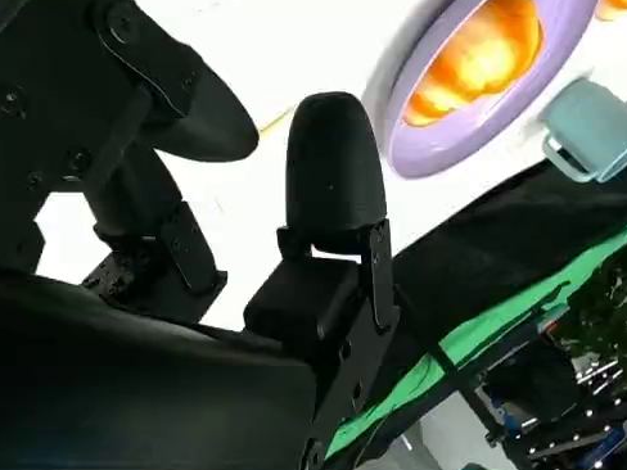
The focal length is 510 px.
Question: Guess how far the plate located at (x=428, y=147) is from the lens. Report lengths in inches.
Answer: Roughly 16.5 in from the viewpoint.

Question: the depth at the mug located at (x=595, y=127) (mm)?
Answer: 516 mm, roughly.

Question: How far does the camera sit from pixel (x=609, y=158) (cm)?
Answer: 50.7 cm from the camera.

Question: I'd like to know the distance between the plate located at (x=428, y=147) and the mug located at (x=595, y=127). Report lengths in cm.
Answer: Best guess: 22.4 cm.

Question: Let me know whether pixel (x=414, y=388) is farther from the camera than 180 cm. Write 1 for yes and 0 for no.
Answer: 0

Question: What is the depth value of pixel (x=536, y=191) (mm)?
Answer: The depth is 1079 mm.

